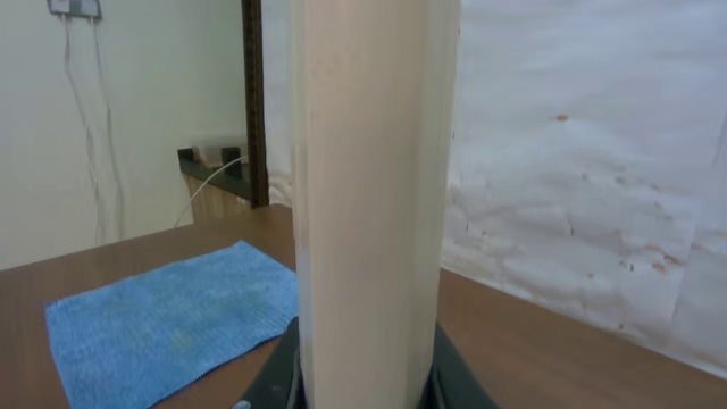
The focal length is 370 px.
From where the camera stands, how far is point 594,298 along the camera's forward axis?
1.488 ft

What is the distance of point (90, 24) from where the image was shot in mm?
1298

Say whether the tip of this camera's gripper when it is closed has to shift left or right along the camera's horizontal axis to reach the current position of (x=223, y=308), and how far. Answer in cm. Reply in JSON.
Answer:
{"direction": "left", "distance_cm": 19.0}

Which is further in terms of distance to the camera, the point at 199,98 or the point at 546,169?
the point at 199,98

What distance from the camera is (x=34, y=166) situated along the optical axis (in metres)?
1.301

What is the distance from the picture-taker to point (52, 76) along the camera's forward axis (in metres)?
1.270

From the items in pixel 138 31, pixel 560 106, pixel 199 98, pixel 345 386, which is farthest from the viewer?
pixel 199 98

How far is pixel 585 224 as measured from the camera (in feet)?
1.466

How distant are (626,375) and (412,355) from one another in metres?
0.432

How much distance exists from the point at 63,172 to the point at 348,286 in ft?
5.593

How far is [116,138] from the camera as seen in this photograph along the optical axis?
144.3 centimetres

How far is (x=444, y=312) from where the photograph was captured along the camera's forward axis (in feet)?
1.622

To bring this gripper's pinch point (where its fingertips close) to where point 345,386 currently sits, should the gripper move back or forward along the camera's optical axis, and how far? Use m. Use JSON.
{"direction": "back", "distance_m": 0.032}

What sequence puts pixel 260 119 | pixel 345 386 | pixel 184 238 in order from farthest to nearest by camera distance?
pixel 260 119 > pixel 184 238 > pixel 345 386

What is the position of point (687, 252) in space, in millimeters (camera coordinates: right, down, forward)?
(337, 47, 380)

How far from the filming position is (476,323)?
47.1 centimetres

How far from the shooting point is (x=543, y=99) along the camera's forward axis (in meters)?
0.461

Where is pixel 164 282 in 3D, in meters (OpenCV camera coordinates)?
(-0.311, 0.118, 0.584)

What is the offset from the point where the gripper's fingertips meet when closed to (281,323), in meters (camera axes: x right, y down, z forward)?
(-0.103, 0.117, 0.376)

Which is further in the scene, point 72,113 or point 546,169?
point 72,113

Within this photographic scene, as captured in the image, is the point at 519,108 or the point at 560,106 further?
the point at 519,108

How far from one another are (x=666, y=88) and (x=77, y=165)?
1.704m

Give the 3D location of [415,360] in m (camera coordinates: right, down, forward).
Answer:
(0.010, 0.029, 0.070)

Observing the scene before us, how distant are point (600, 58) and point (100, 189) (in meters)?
1.662

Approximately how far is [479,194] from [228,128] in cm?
146.1

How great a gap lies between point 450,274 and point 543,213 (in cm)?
17.9

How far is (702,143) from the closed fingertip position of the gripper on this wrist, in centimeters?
43.1
